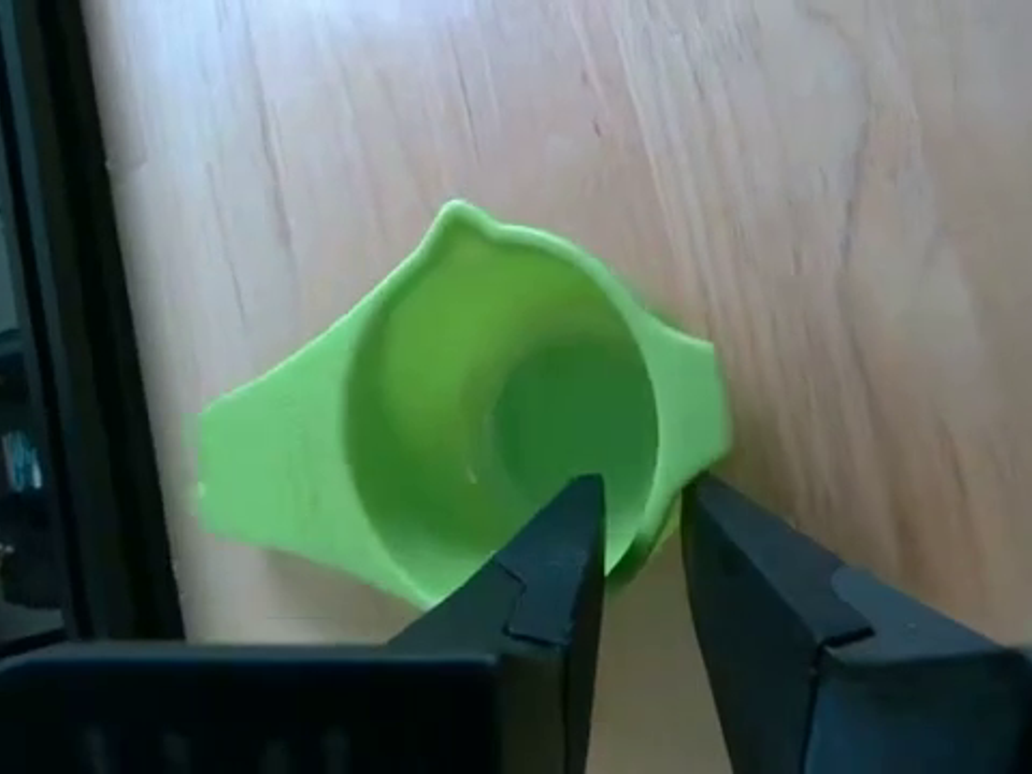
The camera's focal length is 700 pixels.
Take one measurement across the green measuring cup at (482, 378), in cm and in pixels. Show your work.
Actual span ≈ 5.9 cm
Edges: (403, 597), (537, 230)
Span in the image = sqrt((537 - 403)^2 + (597 - 230)^2) = 391 px
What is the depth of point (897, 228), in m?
0.11
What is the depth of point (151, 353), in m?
0.19
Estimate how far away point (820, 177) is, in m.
0.12
